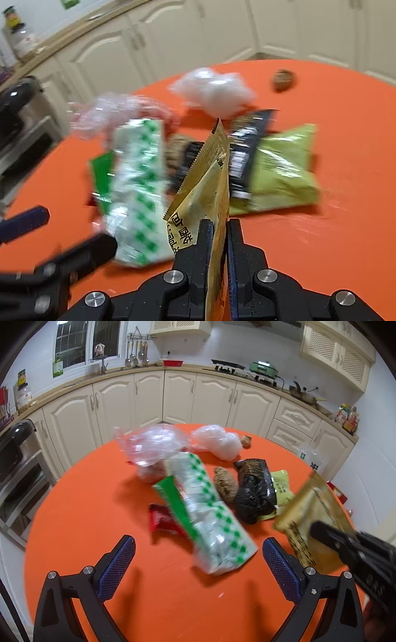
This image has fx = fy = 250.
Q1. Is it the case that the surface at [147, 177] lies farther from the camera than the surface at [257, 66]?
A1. Nope.

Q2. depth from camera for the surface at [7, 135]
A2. 555 mm.

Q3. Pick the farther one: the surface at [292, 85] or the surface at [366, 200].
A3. The surface at [292, 85].

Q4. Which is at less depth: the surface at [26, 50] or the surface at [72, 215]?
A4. The surface at [72, 215].

